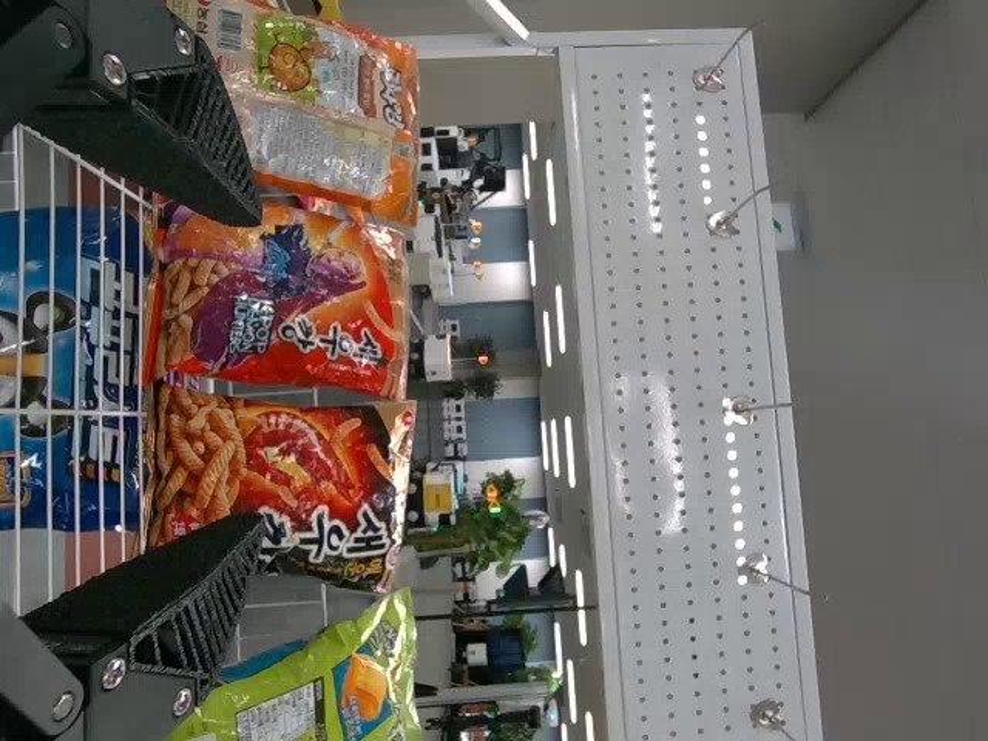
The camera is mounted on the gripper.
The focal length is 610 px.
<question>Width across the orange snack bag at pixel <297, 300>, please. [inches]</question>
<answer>~7.7 inches</answer>
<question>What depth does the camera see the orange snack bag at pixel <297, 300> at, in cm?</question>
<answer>~48.9 centimetres</answer>
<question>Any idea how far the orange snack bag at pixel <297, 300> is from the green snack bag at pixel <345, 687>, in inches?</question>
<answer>~12.1 inches</answer>
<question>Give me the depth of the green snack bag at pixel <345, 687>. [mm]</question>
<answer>~469 millimetres</answer>
